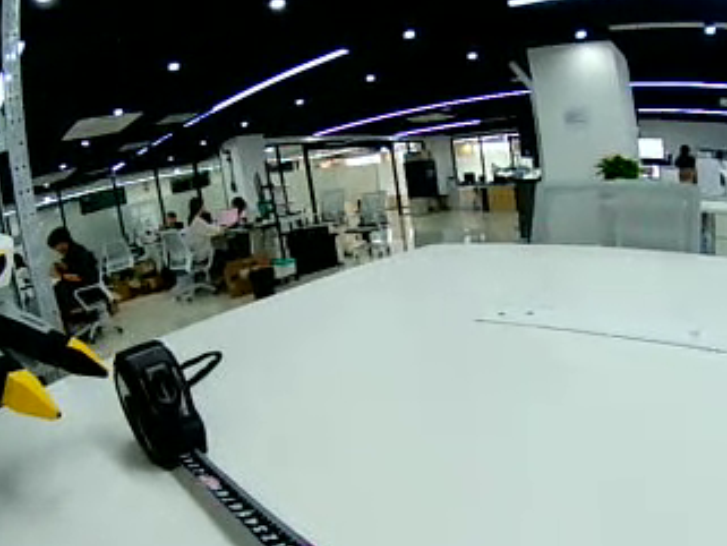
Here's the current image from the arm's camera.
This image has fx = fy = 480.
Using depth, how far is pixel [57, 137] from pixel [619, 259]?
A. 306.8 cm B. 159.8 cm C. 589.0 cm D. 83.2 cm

C. 589.0 cm

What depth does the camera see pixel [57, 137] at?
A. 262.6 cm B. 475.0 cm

B. 475.0 cm

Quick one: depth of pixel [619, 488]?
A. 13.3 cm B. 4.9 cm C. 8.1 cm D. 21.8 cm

D. 21.8 cm

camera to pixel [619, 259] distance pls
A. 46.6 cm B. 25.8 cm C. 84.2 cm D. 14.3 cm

C. 84.2 cm

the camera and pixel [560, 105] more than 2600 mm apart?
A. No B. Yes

B. Yes

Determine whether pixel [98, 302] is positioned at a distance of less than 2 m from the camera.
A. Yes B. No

B. No

